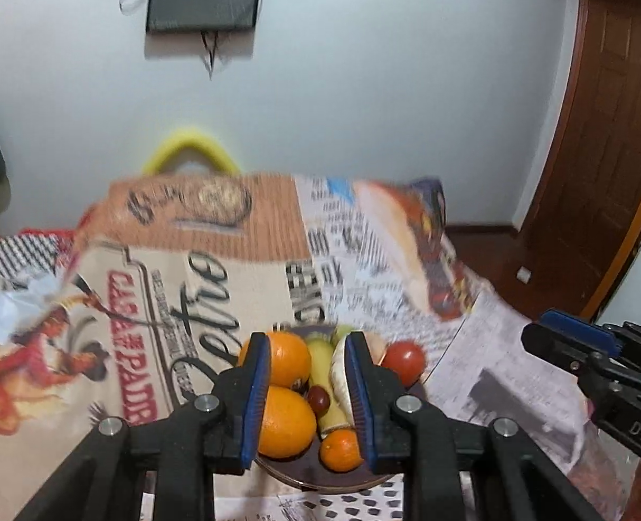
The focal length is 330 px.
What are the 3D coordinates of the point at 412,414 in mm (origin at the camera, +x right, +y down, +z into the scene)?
(23, 39, 73)

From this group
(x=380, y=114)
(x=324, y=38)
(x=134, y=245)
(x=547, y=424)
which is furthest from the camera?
(x=380, y=114)

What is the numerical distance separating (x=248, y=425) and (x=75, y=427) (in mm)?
265

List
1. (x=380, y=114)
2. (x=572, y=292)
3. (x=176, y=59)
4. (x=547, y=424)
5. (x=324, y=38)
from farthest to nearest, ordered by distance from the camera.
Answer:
(x=572, y=292) > (x=380, y=114) > (x=324, y=38) > (x=176, y=59) > (x=547, y=424)

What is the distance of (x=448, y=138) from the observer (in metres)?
1.523

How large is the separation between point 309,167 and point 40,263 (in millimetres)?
1124

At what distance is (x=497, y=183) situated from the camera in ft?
6.021

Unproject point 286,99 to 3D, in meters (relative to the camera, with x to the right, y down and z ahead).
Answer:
(-0.131, -0.647, 1.187)

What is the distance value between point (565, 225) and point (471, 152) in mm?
821

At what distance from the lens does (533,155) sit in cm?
179.2

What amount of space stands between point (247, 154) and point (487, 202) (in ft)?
5.037

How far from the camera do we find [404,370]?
0.299 metres

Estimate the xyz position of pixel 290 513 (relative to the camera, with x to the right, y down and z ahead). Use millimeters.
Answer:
(-22, 206, 204)

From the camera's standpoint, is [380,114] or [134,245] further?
[380,114]

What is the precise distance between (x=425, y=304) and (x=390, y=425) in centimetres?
40.5

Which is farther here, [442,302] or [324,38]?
[324,38]

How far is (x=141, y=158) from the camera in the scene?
3.677ft

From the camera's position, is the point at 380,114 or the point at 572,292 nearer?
the point at 380,114

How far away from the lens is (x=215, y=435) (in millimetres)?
69

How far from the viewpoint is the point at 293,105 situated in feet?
3.974

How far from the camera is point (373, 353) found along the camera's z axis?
0.992ft

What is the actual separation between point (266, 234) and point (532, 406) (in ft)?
1.559

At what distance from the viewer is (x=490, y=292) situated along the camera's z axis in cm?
53.0
